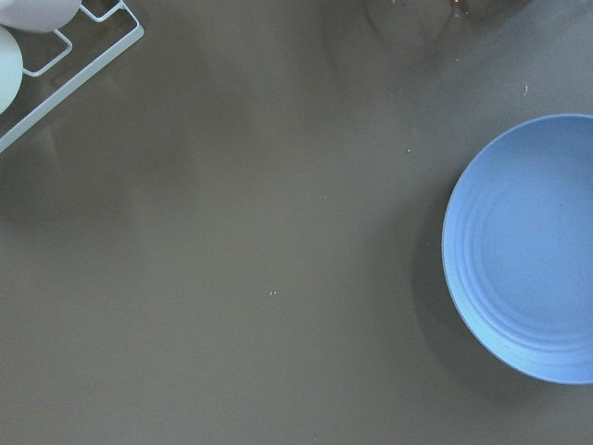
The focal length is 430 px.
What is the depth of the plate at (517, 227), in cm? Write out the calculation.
Real size ≈ 20.6 cm
Opposite edges: (517, 126), (517, 369)
Size in pixels = 369 − 126 = 243 px
Depth = focal length × real size / size in pixels = 430 × 20.6 / 243 = 36.5 cm
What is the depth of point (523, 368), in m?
0.36
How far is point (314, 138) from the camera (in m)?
0.38
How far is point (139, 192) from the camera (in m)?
0.38
